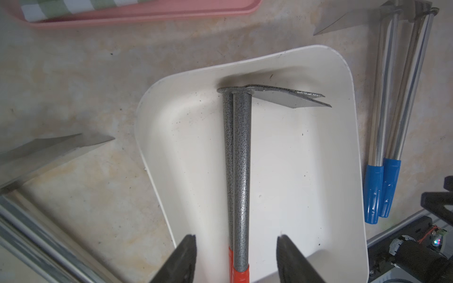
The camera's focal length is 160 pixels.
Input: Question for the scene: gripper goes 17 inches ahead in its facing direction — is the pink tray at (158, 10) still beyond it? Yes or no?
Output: No.
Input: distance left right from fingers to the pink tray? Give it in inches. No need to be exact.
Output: 4 inches to the left.
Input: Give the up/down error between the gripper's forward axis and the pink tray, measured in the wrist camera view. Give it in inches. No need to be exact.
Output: 6 inches up.
